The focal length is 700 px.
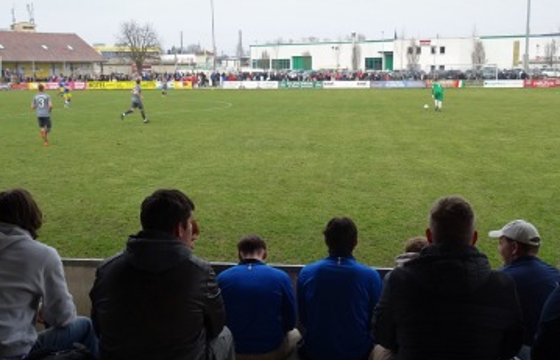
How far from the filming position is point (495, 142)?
1755 cm

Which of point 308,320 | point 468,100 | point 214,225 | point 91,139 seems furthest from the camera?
point 468,100

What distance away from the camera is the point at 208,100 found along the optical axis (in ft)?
126

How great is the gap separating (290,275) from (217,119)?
20.1m

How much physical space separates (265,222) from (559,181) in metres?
5.79

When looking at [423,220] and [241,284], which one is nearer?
[241,284]

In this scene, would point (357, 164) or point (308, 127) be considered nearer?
point (357, 164)

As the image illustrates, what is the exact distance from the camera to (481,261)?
3029 mm

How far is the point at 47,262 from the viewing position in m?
3.55

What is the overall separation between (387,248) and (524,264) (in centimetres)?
464

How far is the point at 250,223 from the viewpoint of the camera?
32.3 ft

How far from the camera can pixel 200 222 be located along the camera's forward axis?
1002cm

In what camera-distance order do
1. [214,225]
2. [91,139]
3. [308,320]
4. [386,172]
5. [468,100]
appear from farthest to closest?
1. [468,100]
2. [91,139]
3. [386,172]
4. [214,225]
5. [308,320]

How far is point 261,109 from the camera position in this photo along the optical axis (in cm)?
2997

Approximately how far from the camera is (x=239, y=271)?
442 cm

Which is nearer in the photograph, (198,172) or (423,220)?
(423,220)

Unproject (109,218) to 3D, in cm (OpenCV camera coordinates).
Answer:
(-251, 58, 1028)

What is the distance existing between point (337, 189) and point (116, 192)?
382 cm

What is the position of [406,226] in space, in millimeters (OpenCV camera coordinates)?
(1733, 644, 9582)

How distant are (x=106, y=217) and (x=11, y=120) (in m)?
17.2

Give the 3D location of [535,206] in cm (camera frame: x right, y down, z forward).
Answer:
(384, 40, 1050)

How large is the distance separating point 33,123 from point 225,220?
54.0ft

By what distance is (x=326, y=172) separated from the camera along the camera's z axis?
1364 centimetres
